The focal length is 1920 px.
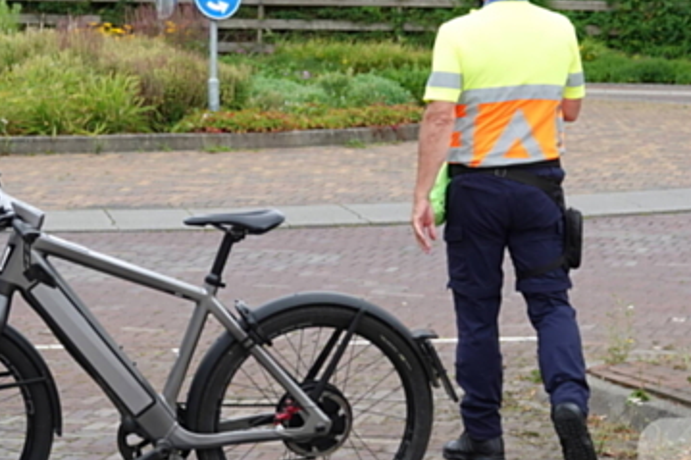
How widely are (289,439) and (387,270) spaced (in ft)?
17.6

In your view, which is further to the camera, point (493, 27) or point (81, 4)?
point (81, 4)

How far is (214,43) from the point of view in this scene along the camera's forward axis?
18.1 meters

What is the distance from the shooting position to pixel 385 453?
568cm

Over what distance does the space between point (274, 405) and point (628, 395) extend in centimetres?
185

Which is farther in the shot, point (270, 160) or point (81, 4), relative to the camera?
point (81, 4)

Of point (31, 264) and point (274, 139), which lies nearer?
point (31, 264)

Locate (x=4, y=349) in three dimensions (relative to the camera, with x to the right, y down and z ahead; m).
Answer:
(-0.95, 0.33, 5.34)

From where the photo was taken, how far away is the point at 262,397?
554 cm

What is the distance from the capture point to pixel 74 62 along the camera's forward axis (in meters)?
18.8

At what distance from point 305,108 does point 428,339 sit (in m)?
13.2

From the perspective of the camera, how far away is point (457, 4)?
3437 cm

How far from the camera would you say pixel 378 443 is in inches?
223

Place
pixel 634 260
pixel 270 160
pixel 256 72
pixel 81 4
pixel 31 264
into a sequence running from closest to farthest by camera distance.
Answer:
pixel 31 264
pixel 634 260
pixel 270 160
pixel 256 72
pixel 81 4

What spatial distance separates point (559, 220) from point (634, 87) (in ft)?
73.8

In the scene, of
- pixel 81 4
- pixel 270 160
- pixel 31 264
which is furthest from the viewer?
pixel 81 4

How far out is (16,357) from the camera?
211 inches

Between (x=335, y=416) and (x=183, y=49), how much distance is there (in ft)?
55.0

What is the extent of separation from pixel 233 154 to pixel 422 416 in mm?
11403

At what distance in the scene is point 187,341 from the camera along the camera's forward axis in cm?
546

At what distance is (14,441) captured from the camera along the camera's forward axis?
5.46m

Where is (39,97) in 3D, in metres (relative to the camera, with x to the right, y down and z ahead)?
(-2.79, -1.21, 17.42)

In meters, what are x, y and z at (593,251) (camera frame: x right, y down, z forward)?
(1.50, 0.13, 11.74)
